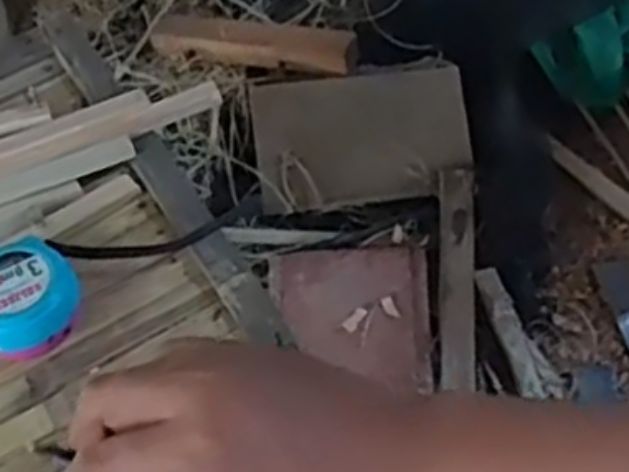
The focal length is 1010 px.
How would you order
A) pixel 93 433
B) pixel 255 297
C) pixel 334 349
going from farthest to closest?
1. pixel 334 349
2. pixel 255 297
3. pixel 93 433

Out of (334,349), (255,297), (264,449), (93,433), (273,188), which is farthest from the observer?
(273,188)

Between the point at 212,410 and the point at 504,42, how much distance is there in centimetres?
71.8

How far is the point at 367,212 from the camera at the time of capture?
0.955 metres

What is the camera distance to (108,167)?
555 mm

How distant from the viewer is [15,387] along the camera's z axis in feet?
1.603

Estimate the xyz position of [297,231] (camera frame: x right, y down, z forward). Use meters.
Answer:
(-0.015, -0.004, 0.935)

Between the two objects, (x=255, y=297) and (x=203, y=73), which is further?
(x=203, y=73)

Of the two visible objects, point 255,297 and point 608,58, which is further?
point 608,58

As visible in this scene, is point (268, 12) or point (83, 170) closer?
point (83, 170)

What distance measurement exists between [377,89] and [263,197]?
0.144 meters

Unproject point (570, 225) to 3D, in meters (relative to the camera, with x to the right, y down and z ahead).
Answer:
(0.239, -0.010, 0.959)

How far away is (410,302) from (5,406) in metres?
0.450

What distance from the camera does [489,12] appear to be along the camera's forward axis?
3.260ft

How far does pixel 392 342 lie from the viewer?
33.19 inches

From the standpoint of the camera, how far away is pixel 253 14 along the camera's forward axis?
3.320 feet

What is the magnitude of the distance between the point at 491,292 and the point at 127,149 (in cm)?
43.4

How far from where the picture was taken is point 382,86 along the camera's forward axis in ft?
3.049

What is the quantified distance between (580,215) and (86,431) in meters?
0.668

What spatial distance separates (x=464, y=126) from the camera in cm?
95.4

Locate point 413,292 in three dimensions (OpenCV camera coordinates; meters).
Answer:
(0.085, 0.049, 0.875)

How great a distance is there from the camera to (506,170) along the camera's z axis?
96.5 centimetres

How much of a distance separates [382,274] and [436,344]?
0.249 feet
